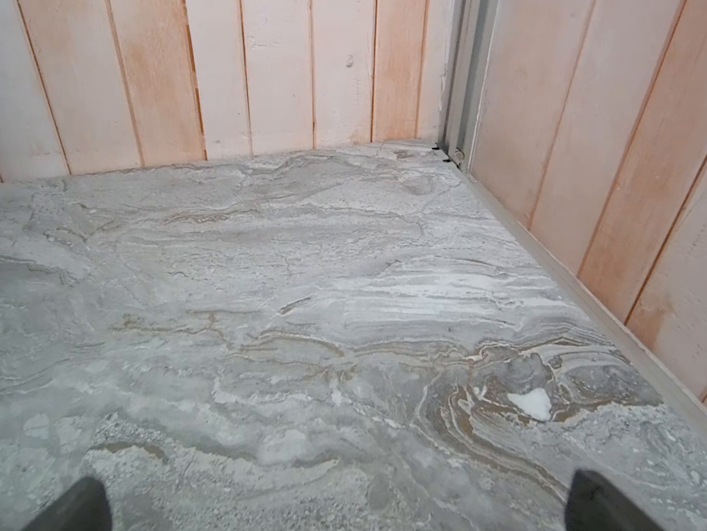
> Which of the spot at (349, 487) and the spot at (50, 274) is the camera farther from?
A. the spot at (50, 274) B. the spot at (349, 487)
A. the spot at (50, 274)
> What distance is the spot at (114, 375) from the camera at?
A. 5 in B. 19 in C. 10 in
C. 10 in
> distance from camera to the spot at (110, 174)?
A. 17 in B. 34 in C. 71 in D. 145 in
A. 17 in
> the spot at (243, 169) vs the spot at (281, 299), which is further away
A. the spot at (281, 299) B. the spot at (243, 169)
B. the spot at (243, 169)
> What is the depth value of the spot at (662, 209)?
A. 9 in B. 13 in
B. 13 in
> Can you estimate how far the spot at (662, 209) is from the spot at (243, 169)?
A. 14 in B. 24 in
A. 14 in
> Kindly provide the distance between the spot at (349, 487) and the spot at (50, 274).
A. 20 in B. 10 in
B. 10 in
